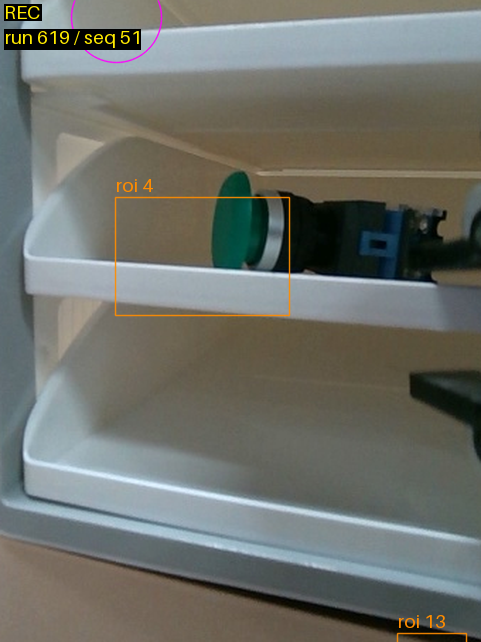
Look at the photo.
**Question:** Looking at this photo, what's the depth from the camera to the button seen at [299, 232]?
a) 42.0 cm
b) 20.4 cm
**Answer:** b

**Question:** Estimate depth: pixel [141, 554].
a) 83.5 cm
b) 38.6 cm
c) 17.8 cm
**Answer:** c

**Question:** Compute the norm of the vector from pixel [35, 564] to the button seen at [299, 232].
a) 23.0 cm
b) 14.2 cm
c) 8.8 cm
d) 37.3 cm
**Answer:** b

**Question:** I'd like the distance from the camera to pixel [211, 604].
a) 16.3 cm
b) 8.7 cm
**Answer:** a

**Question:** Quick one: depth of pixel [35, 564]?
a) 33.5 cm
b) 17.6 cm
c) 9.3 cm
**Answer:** b

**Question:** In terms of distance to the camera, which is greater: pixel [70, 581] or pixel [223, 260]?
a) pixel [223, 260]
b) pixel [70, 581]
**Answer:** a

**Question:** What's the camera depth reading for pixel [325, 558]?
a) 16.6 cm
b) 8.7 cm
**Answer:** a

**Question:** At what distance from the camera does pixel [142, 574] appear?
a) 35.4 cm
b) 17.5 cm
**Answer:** b

